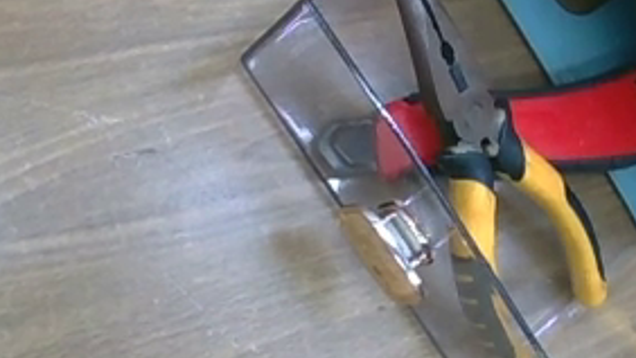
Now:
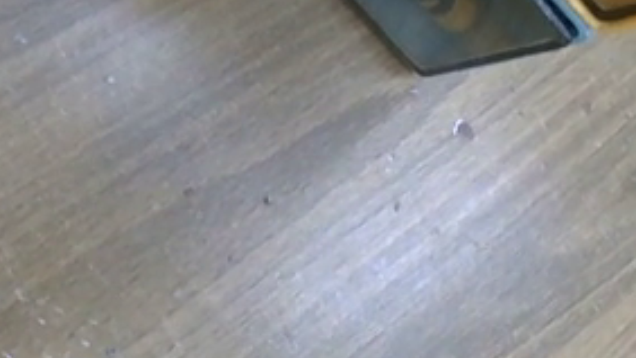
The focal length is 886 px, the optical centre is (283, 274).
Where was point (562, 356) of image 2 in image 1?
out of view
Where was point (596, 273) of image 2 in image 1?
out of view
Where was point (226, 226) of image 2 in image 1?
[400, 339]
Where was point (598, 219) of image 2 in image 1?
out of view
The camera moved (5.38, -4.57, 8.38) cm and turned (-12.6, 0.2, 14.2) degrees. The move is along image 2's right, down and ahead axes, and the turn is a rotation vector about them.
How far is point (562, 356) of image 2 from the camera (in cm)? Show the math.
Same point in image 1: out of view, so can't triangulate
Depth ≈ 28.8 cm
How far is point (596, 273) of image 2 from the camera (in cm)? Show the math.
Same point in image 1: out of view, so can't triangulate
Depth ≈ 28.9 cm
